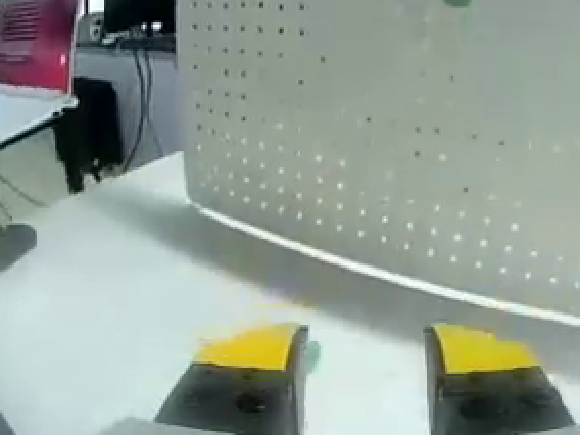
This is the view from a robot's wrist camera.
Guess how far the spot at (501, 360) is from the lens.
Roughly 8.4 cm
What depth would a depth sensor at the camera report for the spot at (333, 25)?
Roughly 37.3 cm
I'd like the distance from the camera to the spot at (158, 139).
Roughly 244.0 cm
